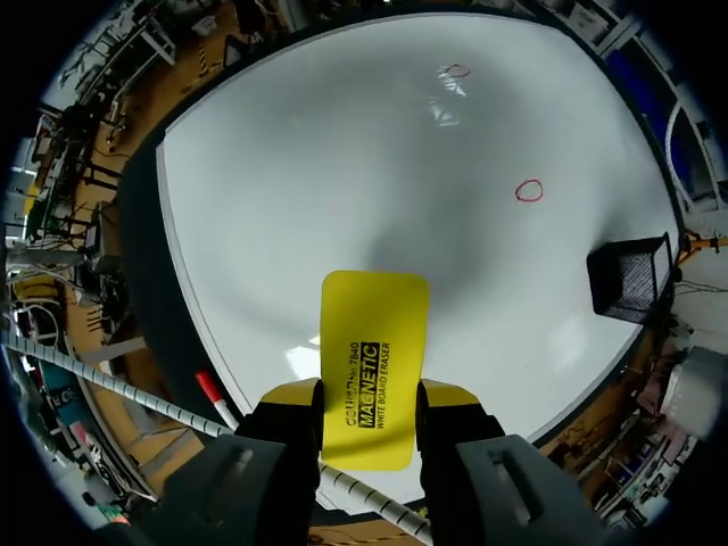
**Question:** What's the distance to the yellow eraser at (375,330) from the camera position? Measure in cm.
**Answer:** 9.7 centimetres

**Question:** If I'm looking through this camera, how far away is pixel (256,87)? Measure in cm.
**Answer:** 19.4 centimetres

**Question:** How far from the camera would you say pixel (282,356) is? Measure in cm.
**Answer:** 19.6 centimetres

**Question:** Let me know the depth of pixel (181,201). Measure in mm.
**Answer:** 198 millimetres

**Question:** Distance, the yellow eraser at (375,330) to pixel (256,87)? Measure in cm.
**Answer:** 30.2 centimetres

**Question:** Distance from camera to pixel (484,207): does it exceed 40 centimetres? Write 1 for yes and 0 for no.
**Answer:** 0

